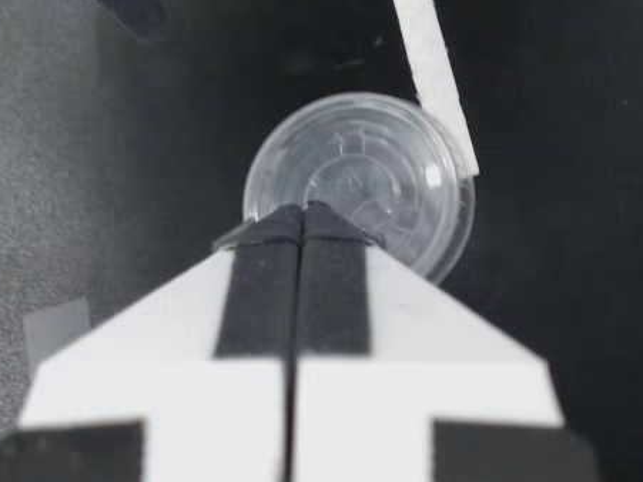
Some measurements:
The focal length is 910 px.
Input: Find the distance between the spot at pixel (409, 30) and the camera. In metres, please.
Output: About 0.219 metres.
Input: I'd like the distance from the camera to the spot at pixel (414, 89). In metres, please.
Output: About 0.215 metres.
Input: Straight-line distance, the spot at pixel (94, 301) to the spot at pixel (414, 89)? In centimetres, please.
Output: About 9.5 centimetres.
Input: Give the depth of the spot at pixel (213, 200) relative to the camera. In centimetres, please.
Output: About 22.4 centimetres.
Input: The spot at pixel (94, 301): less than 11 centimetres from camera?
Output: Nope.
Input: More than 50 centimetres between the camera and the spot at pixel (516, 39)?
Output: Nope.
